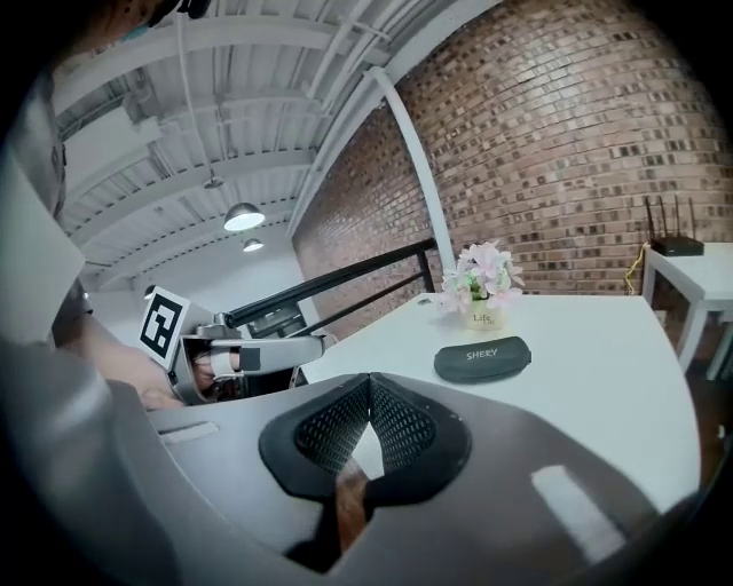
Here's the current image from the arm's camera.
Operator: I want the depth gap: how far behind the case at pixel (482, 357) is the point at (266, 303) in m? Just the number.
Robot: 0.53
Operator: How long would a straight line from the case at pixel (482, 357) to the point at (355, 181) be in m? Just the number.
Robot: 2.09
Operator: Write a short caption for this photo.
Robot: Gripper view of a white table
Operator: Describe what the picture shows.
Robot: A fisheye view over a gripper's black textured jaws shows a white table with a dark case and a pot of pink flowers, with a second gripper to the left and a brick wall behind.
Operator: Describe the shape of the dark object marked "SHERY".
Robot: It is an elongated, rounded shape, wider than it is tall.
